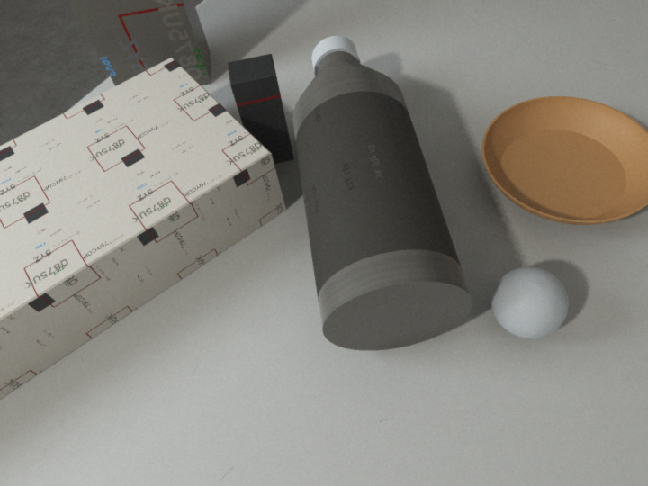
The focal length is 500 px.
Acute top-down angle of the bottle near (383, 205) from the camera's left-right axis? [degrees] 82 degrees
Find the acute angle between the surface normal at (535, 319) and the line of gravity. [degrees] 54 degrees
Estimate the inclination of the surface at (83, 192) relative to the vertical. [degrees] 90 degrees
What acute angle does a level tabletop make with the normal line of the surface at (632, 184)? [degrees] 48 degrees
